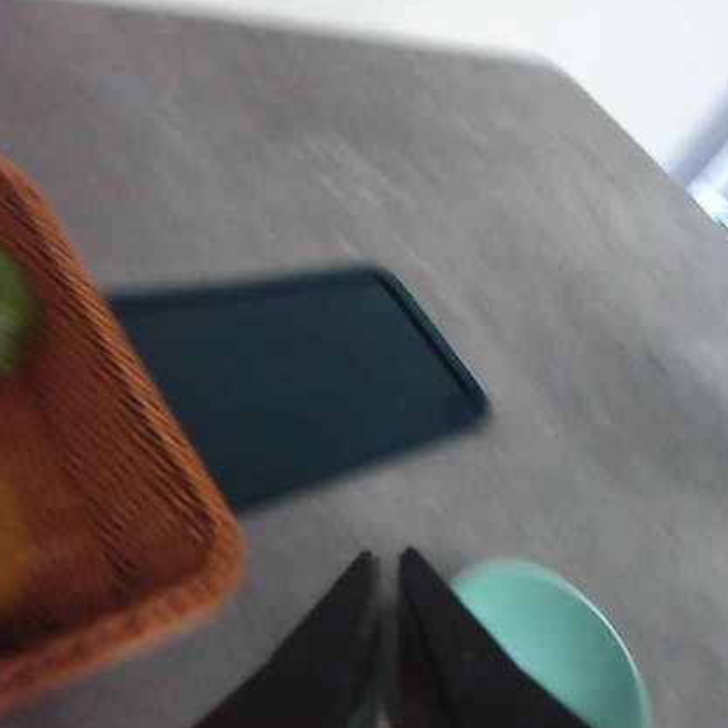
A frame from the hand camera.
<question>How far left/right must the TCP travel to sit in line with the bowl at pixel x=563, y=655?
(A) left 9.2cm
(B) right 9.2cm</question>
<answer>B</answer>
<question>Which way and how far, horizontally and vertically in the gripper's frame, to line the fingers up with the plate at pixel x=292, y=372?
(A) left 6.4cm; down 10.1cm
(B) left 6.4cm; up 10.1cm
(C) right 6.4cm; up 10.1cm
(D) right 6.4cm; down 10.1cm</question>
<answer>A</answer>
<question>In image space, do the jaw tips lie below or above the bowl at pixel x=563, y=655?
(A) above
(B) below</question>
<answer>A</answer>
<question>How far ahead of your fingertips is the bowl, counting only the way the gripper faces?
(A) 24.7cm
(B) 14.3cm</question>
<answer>A</answer>
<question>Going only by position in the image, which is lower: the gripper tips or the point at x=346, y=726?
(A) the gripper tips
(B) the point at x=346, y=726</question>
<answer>B</answer>
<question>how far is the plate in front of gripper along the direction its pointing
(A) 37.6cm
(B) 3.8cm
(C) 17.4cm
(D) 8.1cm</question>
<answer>A</answer>
